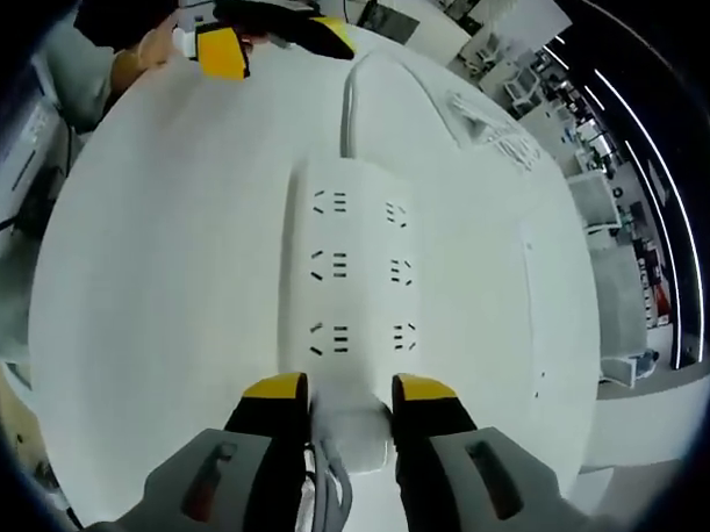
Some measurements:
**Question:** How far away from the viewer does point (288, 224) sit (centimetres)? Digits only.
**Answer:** 17.7

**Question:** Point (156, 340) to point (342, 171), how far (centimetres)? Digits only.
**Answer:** 18.2

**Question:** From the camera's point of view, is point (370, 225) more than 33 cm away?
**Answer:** nope

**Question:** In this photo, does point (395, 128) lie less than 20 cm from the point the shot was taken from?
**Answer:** nope

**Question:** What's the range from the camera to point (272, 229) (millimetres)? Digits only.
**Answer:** 171

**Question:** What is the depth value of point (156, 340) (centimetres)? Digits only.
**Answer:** 11.7

